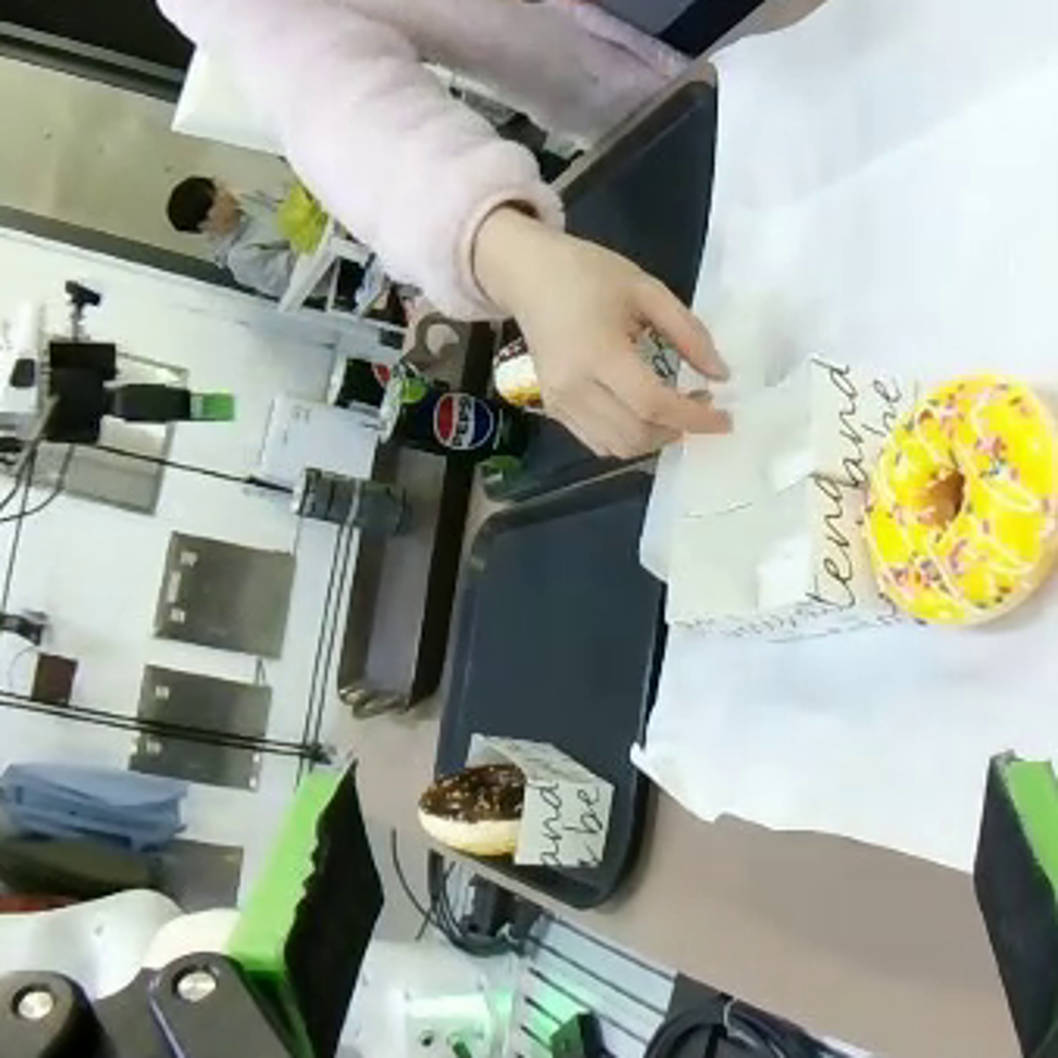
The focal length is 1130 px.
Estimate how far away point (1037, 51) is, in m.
0.43
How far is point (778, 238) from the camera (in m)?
0.56
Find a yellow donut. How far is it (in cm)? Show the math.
Pixel: (969, 485)
Opposite edges: (970, 379), (970, 622)
Span in pixels = 622 − 379 = 243 px
Actual span ≈ 8.7 cm
Depth = focal length × actual span ÷ span in pixels = 1130 × 8.7 ÷ 243 = 40.5 cm
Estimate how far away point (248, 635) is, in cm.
454.6
